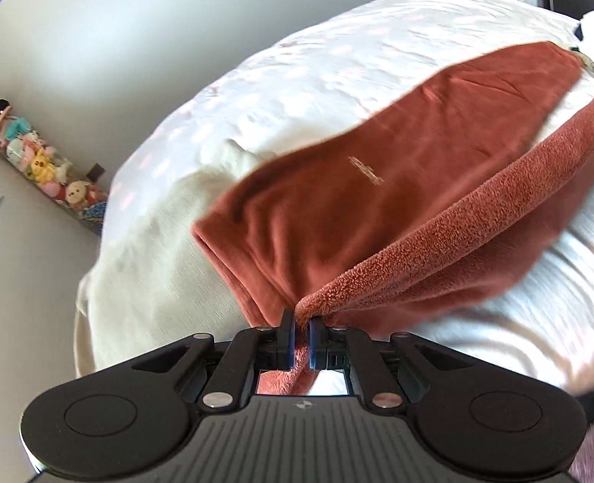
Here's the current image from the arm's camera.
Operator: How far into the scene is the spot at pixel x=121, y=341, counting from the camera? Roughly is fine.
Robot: 0.3 metres or so.
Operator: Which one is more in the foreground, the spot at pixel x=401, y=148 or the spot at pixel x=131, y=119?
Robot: Closer: the spot at pixel x=401, y=148
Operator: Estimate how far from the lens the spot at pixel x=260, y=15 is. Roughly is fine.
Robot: Around 1.3 metres.
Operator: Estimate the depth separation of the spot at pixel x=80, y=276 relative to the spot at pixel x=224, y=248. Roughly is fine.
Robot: Depth difference is 1.1 metres.
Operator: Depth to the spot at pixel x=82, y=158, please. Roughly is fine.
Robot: About 1.5 metres from the camera.
